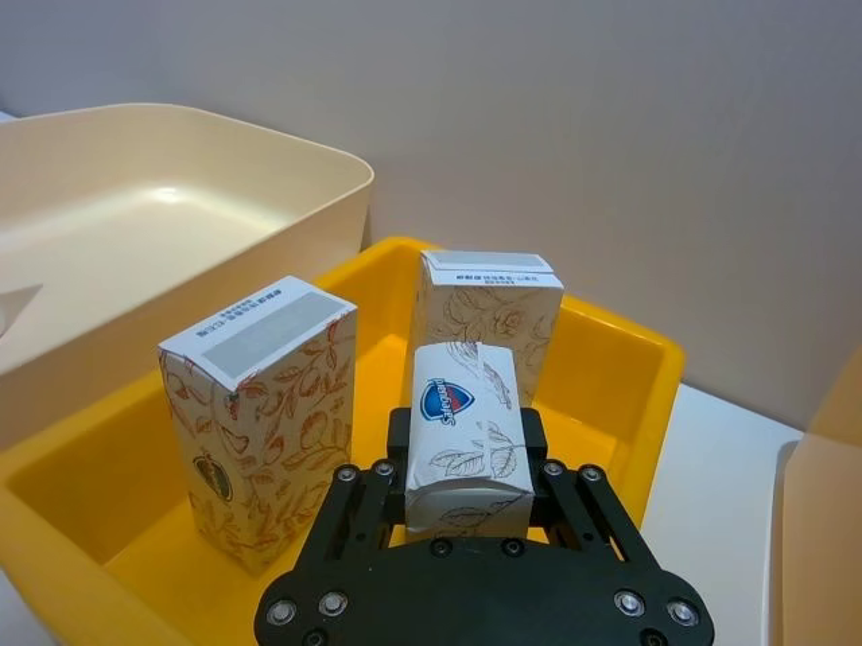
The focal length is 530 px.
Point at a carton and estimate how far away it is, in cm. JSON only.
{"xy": [259, 376], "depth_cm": 16.2}
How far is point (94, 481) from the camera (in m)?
0.183
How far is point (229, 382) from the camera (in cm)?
15.5
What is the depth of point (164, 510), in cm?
22.1
